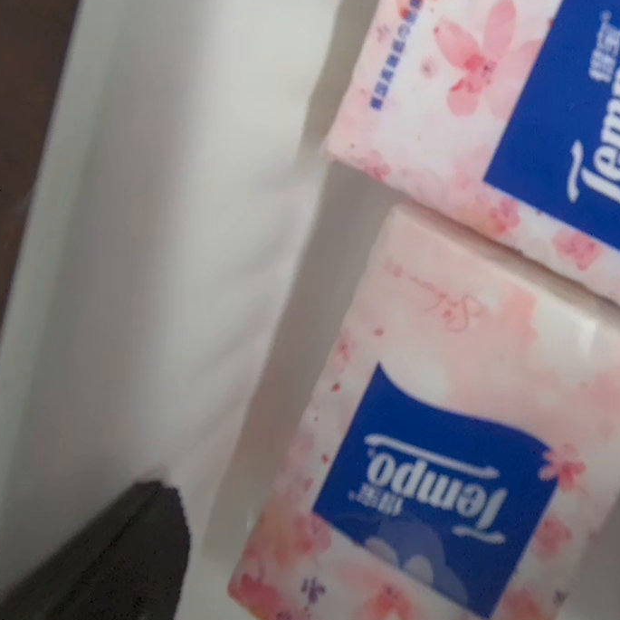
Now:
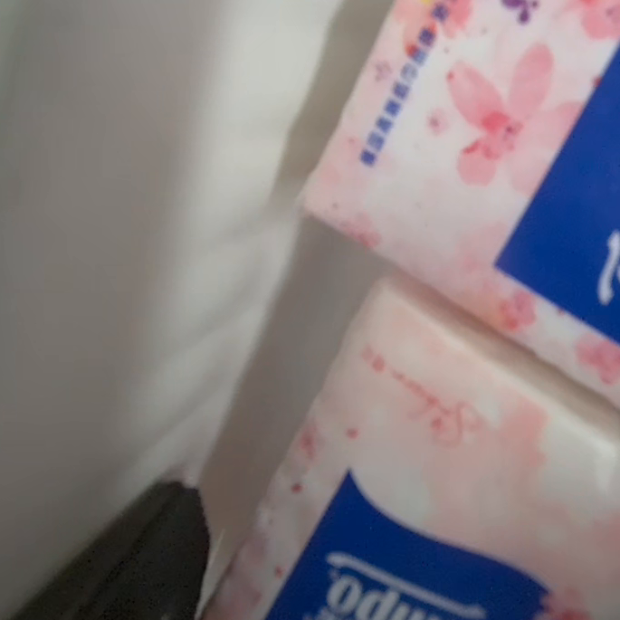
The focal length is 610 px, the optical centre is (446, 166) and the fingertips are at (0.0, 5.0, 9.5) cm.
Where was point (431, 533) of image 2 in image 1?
[449, 407]
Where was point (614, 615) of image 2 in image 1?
[605, 463]
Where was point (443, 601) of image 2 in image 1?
[463, 465]
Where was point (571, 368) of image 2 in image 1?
[552, 261]
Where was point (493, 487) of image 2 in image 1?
[497, 362]
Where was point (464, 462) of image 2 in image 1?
[472, 343]
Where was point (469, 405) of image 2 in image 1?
[472, 296]
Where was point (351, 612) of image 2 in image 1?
[388, 484]
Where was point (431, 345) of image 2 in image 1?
[438, 251]
